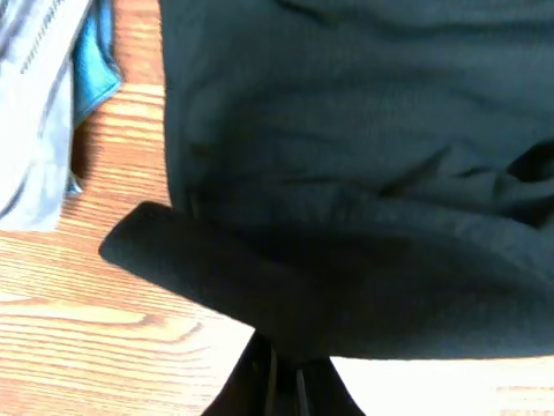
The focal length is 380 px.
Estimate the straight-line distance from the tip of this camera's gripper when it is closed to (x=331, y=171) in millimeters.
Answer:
132

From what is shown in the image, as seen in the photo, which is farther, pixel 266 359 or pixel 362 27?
pixel 362 27

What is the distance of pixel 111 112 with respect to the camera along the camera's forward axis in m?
0.234

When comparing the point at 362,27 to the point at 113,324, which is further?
the point at 113,324

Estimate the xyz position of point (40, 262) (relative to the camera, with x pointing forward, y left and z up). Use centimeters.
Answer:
(27.4, 17.1, -4.0)

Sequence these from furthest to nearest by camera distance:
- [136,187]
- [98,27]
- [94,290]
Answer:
[94,290], [136,187], [98,27]

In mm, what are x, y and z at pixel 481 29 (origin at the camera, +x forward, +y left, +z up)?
(182, -102, 89)

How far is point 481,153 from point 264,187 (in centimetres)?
12.2

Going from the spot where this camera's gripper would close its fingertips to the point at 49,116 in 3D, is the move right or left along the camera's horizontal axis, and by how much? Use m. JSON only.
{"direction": "left", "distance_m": 0.115}

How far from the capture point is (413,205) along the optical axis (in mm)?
207

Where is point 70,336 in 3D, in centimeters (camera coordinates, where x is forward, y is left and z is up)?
(29.2, 15.9, -9.9)

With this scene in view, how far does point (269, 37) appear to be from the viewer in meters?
0.196

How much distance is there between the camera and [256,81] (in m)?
0.203

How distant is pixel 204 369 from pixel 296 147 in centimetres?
18.6

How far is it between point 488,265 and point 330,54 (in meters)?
0.144

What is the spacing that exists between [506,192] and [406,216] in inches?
2.18

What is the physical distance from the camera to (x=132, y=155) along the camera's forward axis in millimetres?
241

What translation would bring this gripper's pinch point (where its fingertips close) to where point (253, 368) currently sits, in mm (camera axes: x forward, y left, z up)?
(-26, 6, 5)

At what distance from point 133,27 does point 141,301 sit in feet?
0.595

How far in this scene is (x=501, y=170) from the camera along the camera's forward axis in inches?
7.97

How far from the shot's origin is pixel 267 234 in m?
0.220

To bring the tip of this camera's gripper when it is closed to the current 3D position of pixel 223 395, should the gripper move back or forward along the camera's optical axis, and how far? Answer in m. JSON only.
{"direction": "back", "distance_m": 0.036}

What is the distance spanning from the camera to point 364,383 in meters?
0.274

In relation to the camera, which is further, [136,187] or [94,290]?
[94,290]

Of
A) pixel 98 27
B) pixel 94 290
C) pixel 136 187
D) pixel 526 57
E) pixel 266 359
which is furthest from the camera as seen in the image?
pixel 94 290

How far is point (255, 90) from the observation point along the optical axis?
0.672 feet

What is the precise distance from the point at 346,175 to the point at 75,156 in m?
0.174
